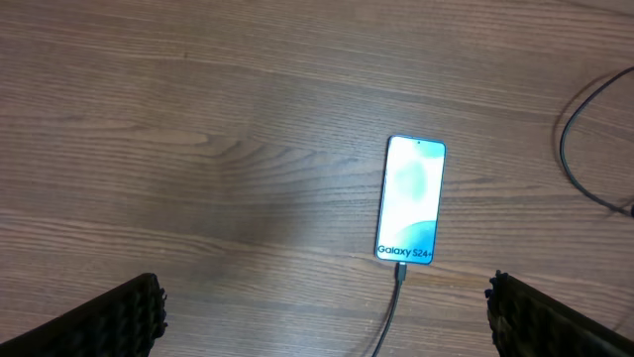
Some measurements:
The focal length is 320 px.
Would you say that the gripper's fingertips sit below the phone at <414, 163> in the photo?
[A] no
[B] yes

B

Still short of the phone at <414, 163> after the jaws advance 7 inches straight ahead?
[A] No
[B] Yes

B

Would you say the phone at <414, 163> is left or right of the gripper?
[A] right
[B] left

A

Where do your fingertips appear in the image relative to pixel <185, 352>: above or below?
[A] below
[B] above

B

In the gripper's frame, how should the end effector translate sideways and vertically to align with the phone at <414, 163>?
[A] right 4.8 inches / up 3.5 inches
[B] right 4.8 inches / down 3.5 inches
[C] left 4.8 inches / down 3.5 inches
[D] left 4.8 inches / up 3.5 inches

B

